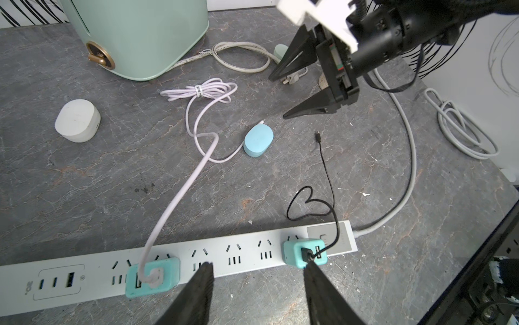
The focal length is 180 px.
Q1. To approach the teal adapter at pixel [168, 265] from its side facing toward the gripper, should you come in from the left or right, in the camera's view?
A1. right

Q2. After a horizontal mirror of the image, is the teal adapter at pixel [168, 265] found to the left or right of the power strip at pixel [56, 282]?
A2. left

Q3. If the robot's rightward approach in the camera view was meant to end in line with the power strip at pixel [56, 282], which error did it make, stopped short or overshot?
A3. overshot

